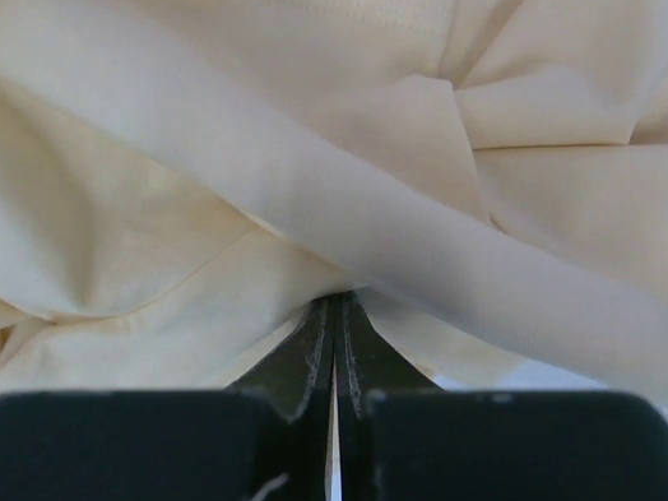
camera to the point at (152, 269) distance pls
Report lengths in centimeters. Round it. Leave out the unit.
15
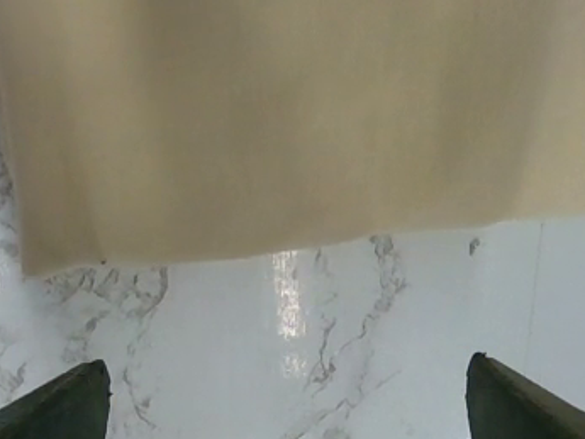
camera to the point at (502, 285) distance pls
Report lengths in centimeters. Round it. Leave out the unit.
24
